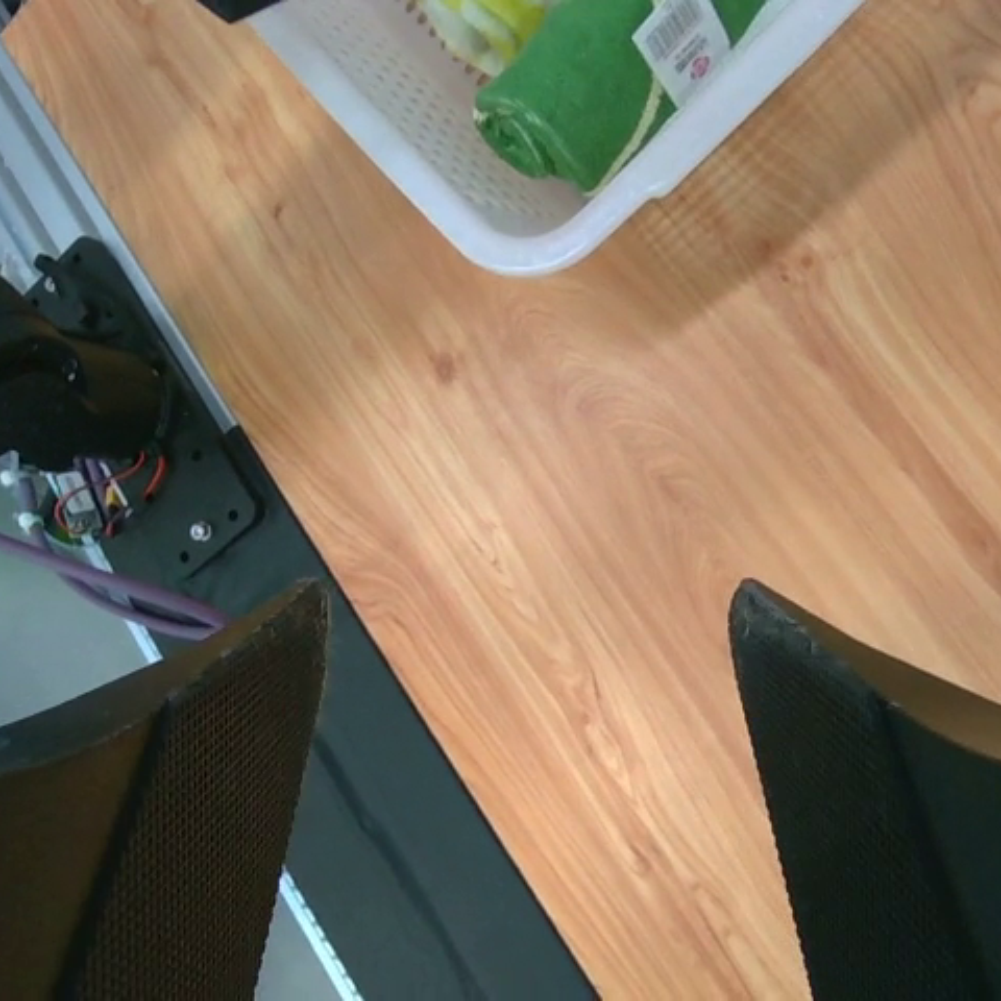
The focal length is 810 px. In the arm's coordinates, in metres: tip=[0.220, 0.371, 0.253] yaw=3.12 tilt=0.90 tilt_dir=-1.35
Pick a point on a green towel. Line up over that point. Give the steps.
Green towel: at (570, 113)
Going straight down, the gripper lands at: (682, 543)
Offset right in the picture ≈ -0.031 m
Offset up in the picture ≈ 0.164 m
Picture right, in the arm's axes = (cos(yaw), sin(yaw)) = (cos(3.12), sin(3.12)) = (-1.000, 0.022)
Picture up, in the arm's axes = (-sin(yaw), cos(yaw)) = (-0.022, -1.000)
Move = offset right × picture right + offset up × picture up = -0.031 × (-1.000, 0.022) + 0.164 × (-0.022, -1.000) = (0.027, -0.165) m
New position = tip + move = (0.220, 0.371) + (0.027, -0.165) = (0.247, 0.206) m
Length of the move = √(0.027² + (-0.165)²) = 0.167 m
Lined up already (within 0.02 m)? 0.167 ≥ 0.02, so no
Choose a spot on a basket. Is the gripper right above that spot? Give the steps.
Basket: at (370, 61)
Going straight down, the gripper lands at: (682, 543)
Offset right in the picture ≈ -0.126 m
Offset up in the picture ≈ 0.211 m
Picture right, in the arm's axes = (cos(yaw), sin(yaw)) = (cos(3.12), sin(3.12)) = (-1.000, 0.022)
Picture up, in the arm's axes = (-sin(yaw), cos(yaw)) = (-0.022, -1.000)
Move = offset right × picture right + offset up × picture up = -0.126 × (-1.000, 0.022) + 0.211 × (-0.022, -1.000) = (0.121, -0.214) m
New position = tip + move = (0.220, 0.371) + (0.121, -0.214) = (0.341, 0.157) m
Length of the move = √(0.121² + (-0.214)²) = 0.246 m
Lined up (within 0.02 m)? 0.246 ≥ 0.02, so no
